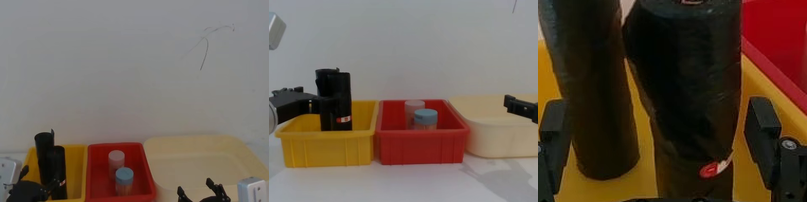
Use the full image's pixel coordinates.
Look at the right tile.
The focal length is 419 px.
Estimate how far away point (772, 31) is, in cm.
43.1
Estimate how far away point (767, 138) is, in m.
0.16
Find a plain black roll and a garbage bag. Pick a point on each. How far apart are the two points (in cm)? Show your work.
Plain black roll: pixel (582, 61), depth ≈ 25.4 cm
Garbage bag: pixel (686, 83), depth ≈ 18.9 cm
Offset in the image plane ≈ 6.0 cm
Depth offset = 25.4 - 18.9 = 6.5 cm
Total distance = √(offset in the image plane² + depth offset²) = √(6.0² + 6.5²) = 8.8 cm
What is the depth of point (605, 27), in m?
0.25
